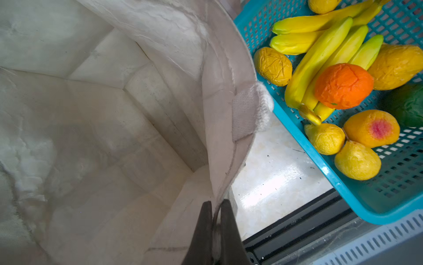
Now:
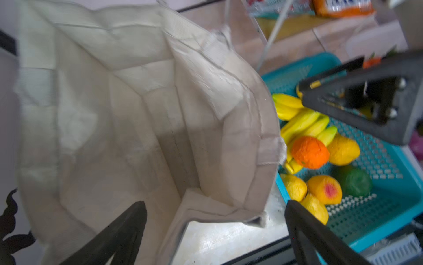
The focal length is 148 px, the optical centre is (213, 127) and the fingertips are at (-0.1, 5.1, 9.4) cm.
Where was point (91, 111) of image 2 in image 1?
[41, 139]
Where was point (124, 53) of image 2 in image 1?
[44, 44]
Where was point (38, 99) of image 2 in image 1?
out of view
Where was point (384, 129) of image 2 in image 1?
out of view
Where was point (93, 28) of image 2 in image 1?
out of view
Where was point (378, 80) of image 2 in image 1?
out of view
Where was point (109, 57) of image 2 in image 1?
[37, 60]
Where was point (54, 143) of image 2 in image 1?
[10, 190]
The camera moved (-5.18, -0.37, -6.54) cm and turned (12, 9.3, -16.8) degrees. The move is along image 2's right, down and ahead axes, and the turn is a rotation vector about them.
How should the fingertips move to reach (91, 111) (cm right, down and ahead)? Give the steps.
Same point in image 1: (41, 139)
Lens distortion: small
Corrected for the turn = (41, 139) rotated by (-12, -9.3, 16.8) degrees = (-29, 109)
Disparity in x = -29 - 91 = -120 px
Pixels from centre = -29 - 213 = -242 px
Depth = (focal length * move right - pixels from centre * move ahead) / disparity = (148 * (-5.18) - (-242) * (-6.54)) / (-120) = (-766.64 - 1582.68) / (-120) = -2349.32 / (-120) = 19.6 cm
Right of the camera ≈ -16.3 cm
Down from the camera ≈ -1.9 cm
From the fingertips = (right, down, depth) - fingertips = (-16.3, -1.9, 19.6) - (-0.1, 5.1, 9.4) = (-16.2, -7.0, 10.2) cm
Is that point where the fingertips would close? no
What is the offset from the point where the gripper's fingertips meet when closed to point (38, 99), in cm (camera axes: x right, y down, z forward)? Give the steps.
Same point in image 1: out of view, so can't triangulate
Estimated depth ≈ 15.0 cm
Right of the camera ≈ -17.8 cm
Down from the camera ≈ -2.6 cm
From the fingertips = (right, down, depth) - fingertips = (-17.8, -2.6, 15.0) - (-0.1, 5.1, 9.4) = (-17.7, -7.7, 5.6) cm
Is that point where the fingertips would close? no
